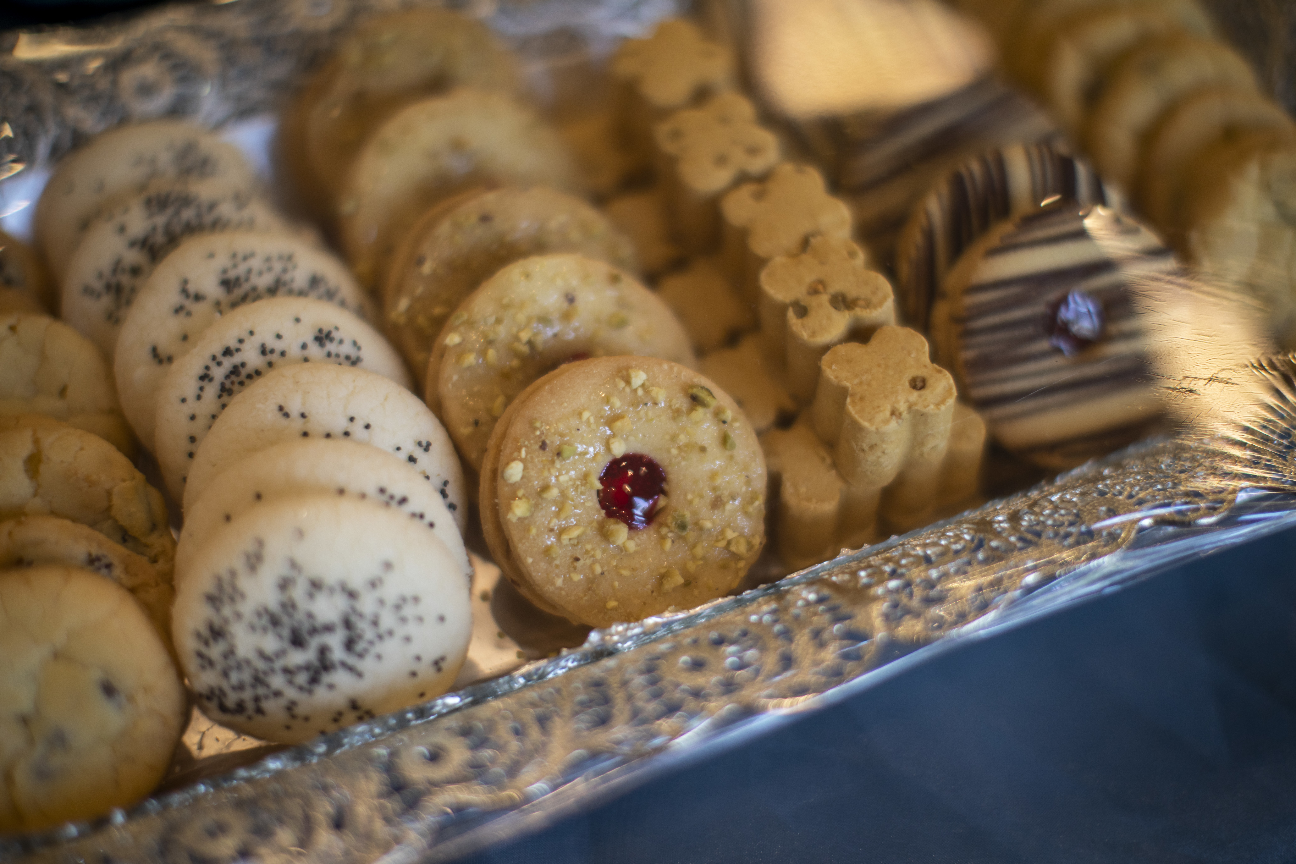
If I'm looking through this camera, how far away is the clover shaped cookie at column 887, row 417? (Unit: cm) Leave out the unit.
19.9
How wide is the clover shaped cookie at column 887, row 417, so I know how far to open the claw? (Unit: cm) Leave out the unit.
2.6
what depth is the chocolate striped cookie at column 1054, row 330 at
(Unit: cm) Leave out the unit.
22.1
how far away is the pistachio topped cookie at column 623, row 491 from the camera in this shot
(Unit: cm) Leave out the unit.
20.2
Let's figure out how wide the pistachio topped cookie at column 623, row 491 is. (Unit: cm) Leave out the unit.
5.1
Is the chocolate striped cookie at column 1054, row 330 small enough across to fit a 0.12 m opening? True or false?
True.
